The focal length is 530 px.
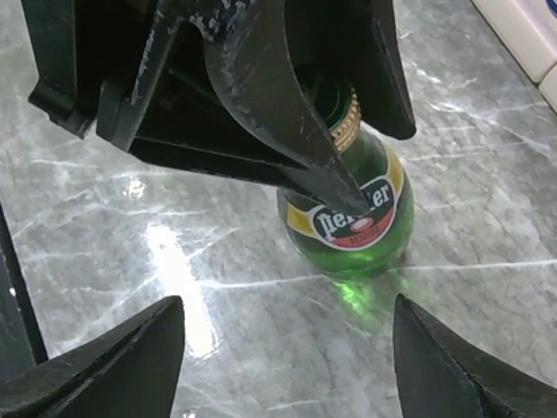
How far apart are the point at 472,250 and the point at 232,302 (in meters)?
0.15

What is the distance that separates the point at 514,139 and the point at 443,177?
2.11 inches

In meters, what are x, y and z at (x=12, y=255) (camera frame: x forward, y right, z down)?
(0.372, -0.183, 0.033)

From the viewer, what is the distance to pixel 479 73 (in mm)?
362

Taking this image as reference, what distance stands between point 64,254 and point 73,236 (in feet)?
0.04

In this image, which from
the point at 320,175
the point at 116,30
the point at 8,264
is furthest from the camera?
the point at 8,264

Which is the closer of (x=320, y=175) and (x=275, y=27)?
(x=275, y=27)

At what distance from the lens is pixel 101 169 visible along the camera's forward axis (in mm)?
383

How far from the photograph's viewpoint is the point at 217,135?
0.15 metres

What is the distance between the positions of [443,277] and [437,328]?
0.727 ft

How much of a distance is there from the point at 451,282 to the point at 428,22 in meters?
0.19

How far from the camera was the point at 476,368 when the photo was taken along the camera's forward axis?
0.292ft

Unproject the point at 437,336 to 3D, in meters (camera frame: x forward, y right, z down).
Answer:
(0.107, 0.033, 0.026)

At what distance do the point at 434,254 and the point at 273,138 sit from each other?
9.15 inches

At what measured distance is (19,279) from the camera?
366 millimetres

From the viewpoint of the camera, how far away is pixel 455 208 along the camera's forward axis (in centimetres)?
33.5

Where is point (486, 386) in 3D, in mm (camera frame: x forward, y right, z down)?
(81, 33, 28)

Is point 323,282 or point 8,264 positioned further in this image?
point 8,264

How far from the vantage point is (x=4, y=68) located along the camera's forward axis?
425 mm

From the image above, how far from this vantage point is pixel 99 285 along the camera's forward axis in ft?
1.17

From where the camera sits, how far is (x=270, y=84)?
0.365ft

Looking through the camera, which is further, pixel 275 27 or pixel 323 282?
pixel 323 282

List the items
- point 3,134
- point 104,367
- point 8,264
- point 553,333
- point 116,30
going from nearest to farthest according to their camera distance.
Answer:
point 104,367 < point 116,30 < point 553,333 < point 8,264 < point 3,134
